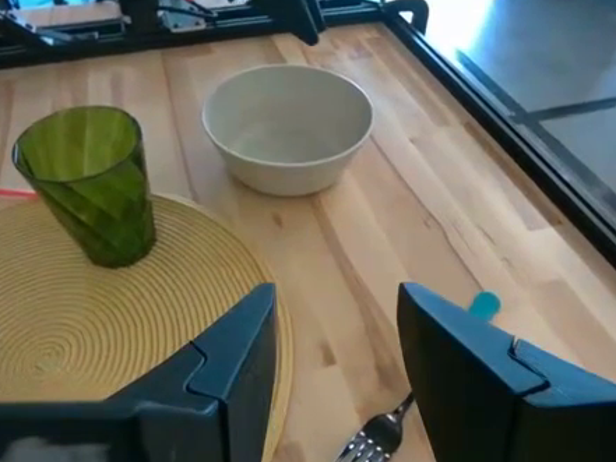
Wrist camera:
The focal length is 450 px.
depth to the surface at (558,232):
0.44 m
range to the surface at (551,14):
2.72 m
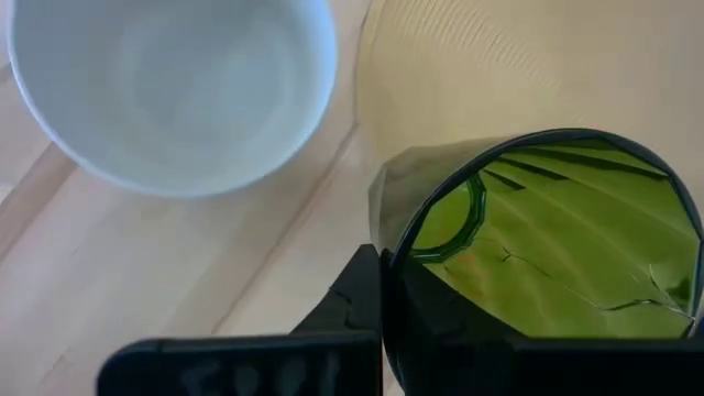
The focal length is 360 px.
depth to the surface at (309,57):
0.25 m
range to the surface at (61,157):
0.25 m
